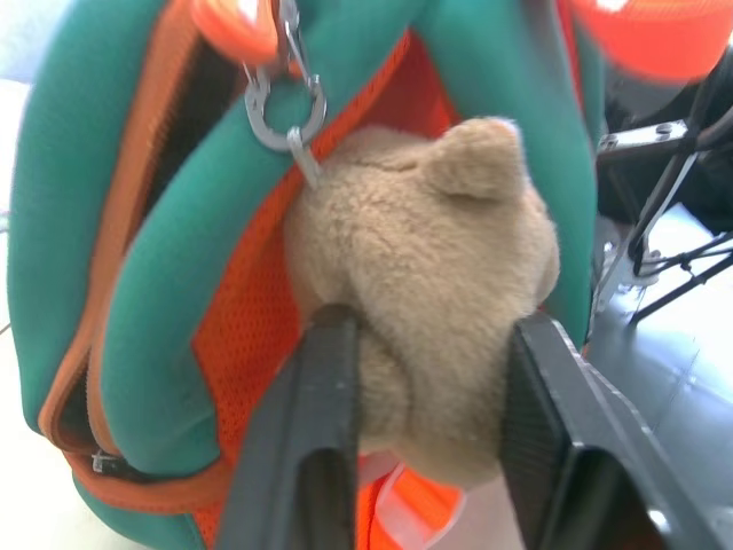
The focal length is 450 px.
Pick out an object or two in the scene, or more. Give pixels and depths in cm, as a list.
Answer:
- tan plush toy (430, 287): 7.7 cm

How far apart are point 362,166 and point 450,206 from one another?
1.8 cm

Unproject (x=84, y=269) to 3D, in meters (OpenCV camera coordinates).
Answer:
(-0.063, -0.002, 0.099)

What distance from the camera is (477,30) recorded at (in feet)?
0.29

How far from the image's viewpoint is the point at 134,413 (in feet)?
0.30

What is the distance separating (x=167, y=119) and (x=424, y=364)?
6.4cm

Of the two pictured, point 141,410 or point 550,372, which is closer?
point 550,372

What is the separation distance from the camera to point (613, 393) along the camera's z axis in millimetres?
66

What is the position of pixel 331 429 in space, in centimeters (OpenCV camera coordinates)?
(-0.5, 2.0, 6.1)

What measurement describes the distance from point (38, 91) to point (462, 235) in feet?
0.27

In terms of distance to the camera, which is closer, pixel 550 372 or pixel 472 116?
pixel 550 372

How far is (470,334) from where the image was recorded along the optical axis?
2.98 inches

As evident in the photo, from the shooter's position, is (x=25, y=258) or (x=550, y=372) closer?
(x=550, y=372)

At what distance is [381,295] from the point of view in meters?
0.08

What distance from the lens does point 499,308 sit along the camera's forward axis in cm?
7.7

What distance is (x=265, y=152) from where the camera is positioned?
0.08m

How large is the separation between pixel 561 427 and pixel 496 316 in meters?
0.02

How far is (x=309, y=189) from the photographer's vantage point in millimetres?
83
